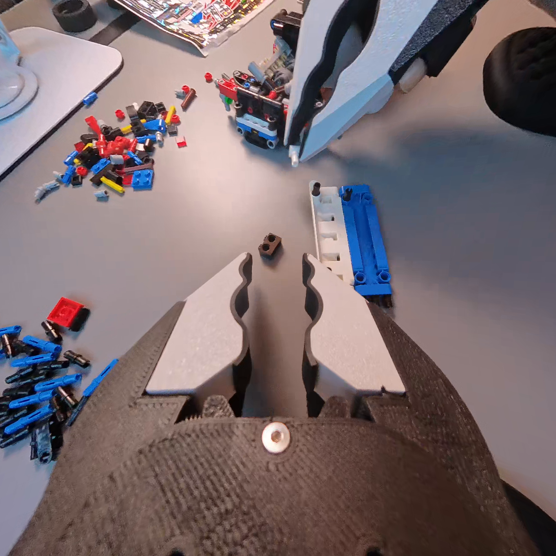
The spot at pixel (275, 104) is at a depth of 17.5 centimetres.
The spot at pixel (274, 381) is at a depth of 14.1 centimetres.
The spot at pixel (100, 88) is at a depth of 24.2 centimetres.
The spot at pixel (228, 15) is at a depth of 27.2 centimetres.
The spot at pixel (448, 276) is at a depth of 16.1 centimetres.
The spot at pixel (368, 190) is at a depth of 17.8 centimetres.
